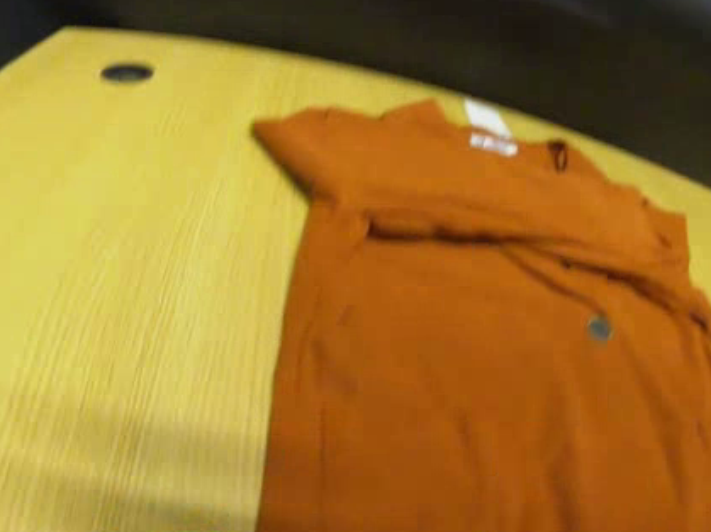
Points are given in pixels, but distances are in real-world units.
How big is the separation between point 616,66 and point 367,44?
0.980ft

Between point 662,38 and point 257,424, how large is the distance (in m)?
0.637

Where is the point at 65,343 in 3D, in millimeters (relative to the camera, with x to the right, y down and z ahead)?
(-139, 38, 231)

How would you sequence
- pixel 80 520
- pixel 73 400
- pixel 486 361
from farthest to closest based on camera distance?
pixel 486 361
pixel 73 400
pixel 80 520

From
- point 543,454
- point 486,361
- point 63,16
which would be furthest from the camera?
point 63,16

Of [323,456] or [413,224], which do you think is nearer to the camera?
[323,456]

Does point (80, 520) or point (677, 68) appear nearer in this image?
point (80, 520)

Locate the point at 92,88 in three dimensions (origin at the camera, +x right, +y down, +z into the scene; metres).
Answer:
(-0.238, -0.193, 0.434)

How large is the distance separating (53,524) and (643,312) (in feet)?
1.367

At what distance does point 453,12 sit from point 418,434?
19.70 inches

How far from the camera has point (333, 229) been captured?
1.119 feet

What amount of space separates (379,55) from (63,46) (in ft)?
1.164

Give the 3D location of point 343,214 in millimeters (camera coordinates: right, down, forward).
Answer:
(-8, -38, 348)

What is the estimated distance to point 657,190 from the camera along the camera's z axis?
635 millimetres

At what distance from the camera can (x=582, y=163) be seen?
1.715 ft

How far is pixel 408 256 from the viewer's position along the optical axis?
347 millimetres

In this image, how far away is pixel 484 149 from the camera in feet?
1.574

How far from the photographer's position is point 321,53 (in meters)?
0.578

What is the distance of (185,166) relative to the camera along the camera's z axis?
14.45 inches

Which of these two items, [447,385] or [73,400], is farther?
[447,385]

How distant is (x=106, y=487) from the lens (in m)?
0.184

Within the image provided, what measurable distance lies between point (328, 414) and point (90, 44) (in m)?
0.533

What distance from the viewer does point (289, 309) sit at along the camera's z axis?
0.286 meters
